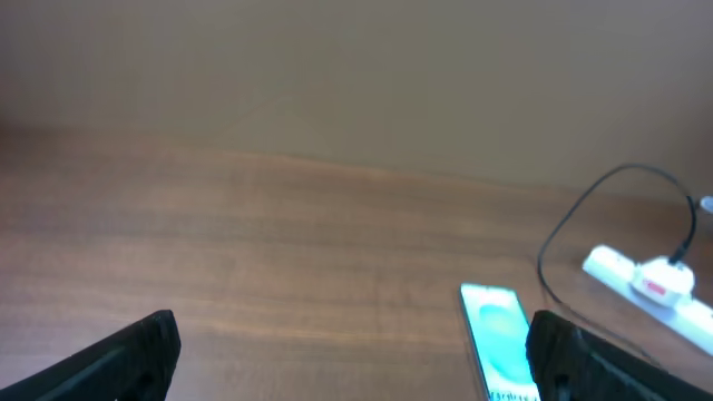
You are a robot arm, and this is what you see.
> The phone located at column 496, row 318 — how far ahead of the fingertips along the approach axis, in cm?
22.5
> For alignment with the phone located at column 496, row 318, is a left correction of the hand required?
No.
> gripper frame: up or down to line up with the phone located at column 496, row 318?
down
